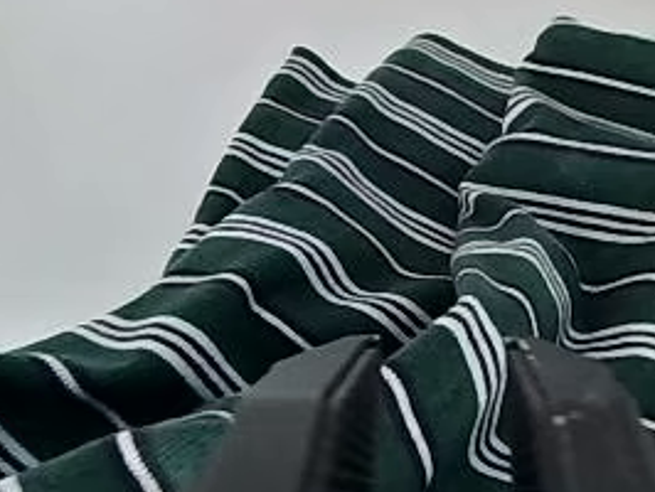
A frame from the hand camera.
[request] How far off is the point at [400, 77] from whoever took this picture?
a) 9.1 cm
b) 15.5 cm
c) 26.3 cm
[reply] c
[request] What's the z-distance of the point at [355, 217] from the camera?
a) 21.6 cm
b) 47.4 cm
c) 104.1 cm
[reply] a
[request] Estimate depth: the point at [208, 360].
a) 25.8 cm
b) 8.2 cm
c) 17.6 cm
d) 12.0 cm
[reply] c
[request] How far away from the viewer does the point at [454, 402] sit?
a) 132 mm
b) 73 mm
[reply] a
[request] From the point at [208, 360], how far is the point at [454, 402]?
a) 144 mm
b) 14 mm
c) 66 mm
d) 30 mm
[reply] c
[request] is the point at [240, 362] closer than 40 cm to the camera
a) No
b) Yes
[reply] b
